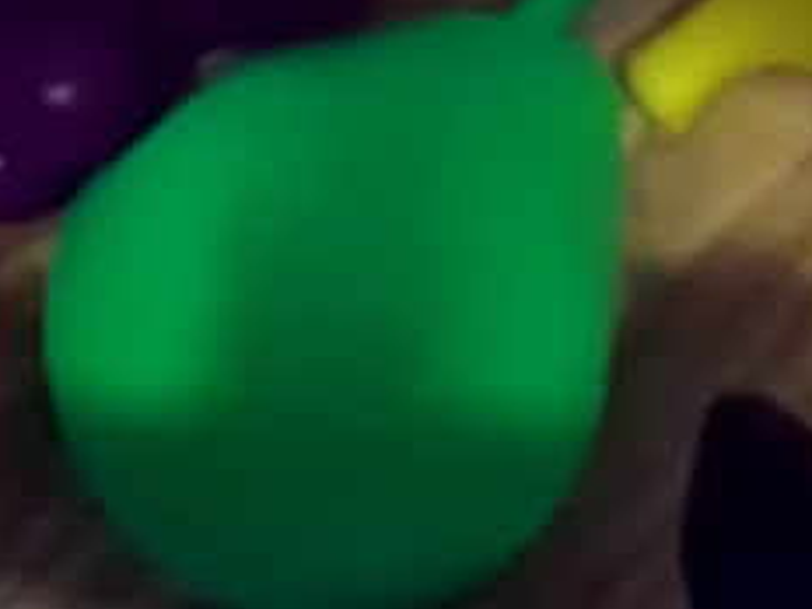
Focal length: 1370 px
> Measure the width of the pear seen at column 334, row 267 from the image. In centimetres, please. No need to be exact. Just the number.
6
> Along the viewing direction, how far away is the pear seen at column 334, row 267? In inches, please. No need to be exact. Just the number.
5
